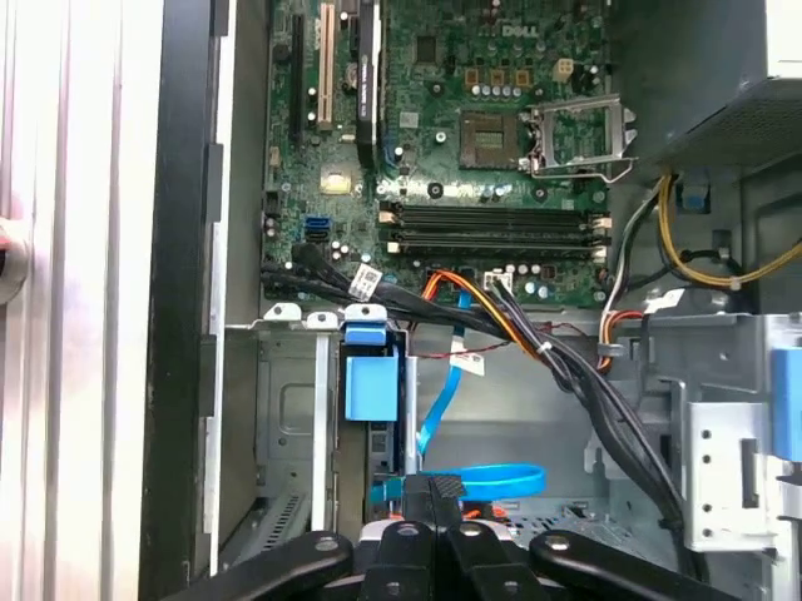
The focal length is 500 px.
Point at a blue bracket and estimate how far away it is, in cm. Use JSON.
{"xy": [786, 359], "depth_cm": 19.9}
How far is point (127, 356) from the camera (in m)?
0.358
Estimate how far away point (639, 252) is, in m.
0.364
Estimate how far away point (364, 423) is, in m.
0.208
